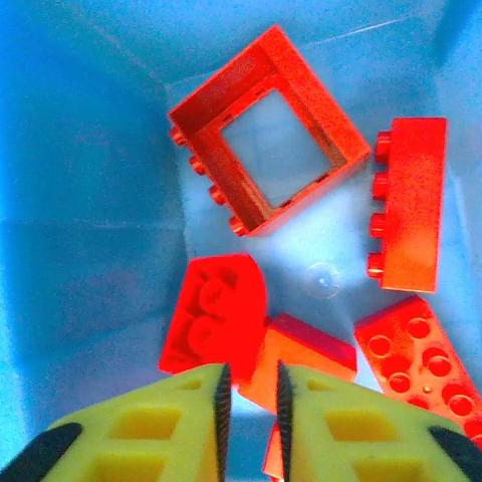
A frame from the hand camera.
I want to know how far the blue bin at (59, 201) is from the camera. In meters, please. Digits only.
0.118

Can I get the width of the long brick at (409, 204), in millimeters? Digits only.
20

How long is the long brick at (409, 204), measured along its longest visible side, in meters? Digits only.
0.063

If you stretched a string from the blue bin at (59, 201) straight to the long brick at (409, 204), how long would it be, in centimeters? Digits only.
11.9

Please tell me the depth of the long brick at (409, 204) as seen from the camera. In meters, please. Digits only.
0.143

